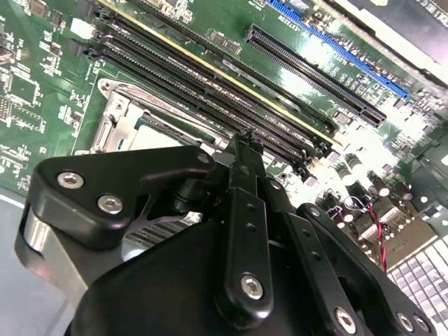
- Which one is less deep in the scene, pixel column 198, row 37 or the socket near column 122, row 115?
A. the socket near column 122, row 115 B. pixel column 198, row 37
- B
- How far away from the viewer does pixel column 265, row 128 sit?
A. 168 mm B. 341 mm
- A
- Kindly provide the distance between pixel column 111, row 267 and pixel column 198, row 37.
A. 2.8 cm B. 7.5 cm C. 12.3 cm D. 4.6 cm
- C
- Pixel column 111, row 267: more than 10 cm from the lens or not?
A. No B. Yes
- A
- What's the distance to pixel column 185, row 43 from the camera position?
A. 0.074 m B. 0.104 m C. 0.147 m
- C
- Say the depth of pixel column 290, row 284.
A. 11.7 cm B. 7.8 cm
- B
